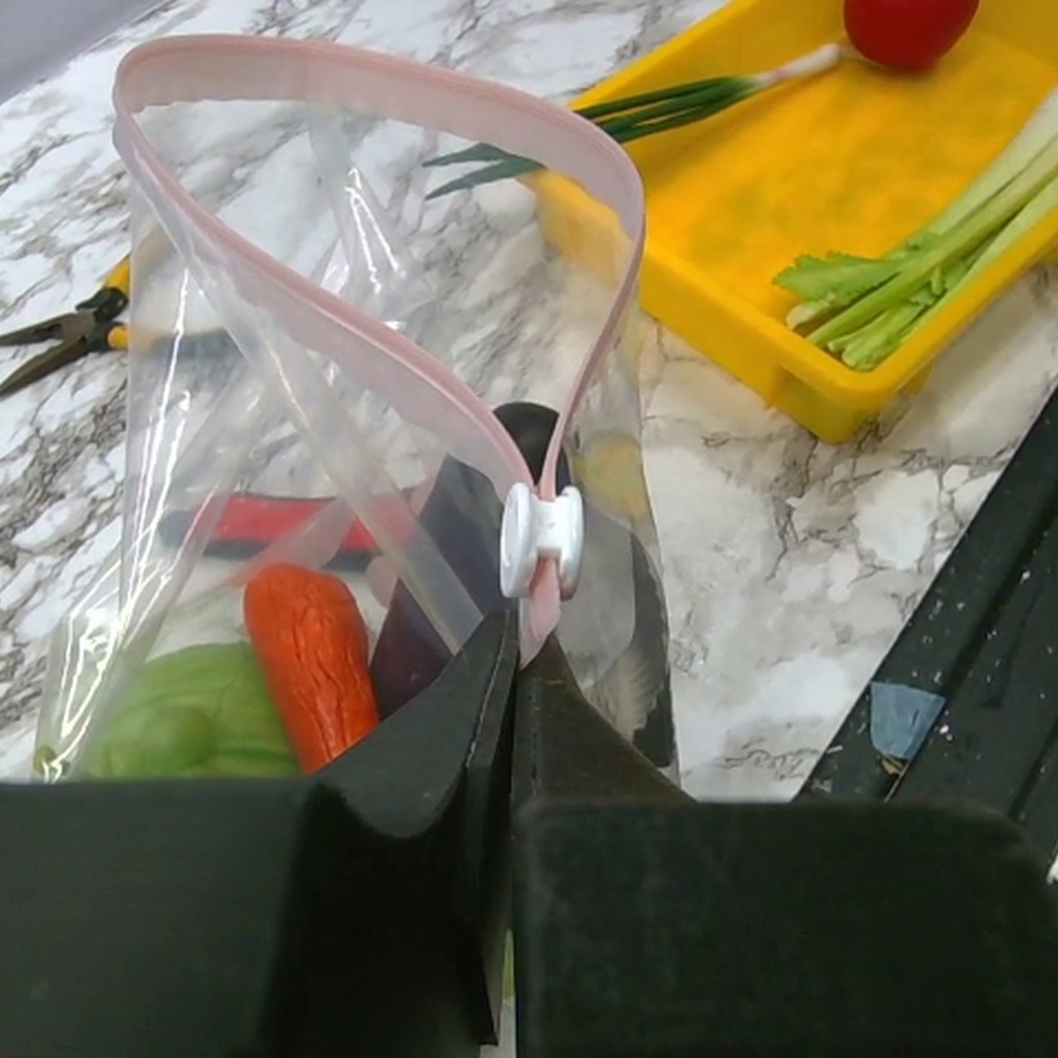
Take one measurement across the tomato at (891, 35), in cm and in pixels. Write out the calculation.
Real size ≈ 6.6 cm
Endpoints: (849, 35), (959, 35)
Size in pixels = 959 − 849 = 110 px
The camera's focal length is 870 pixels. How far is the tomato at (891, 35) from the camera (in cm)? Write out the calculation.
Depth = focal length × real size ÷ size in pixels = 870 × 6.6 ÷ 110 = 52.2 cm
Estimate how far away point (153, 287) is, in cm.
50.3
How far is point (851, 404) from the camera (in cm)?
37.9
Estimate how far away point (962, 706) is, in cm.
36.6
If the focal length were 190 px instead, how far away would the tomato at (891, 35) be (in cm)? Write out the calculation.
Depth = focal length × real size ÷ size in pixels = 190 × 6.6 ÷ 110 = 11.4 cm
